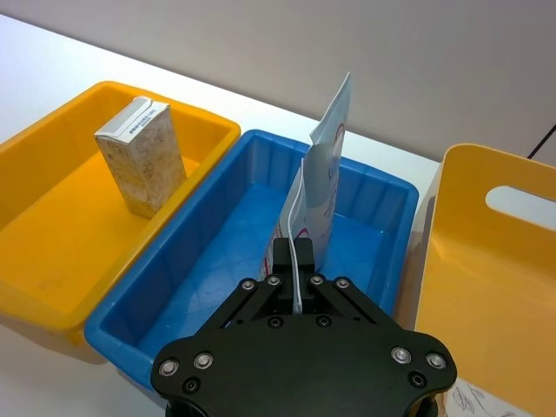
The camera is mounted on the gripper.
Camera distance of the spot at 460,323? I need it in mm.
~299mm
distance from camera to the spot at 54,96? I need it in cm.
~45.2cm
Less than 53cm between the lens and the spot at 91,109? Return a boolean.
true
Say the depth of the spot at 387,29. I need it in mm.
~352mm
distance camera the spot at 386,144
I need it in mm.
~467mm
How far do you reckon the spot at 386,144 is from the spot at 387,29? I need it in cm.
~15.6cm
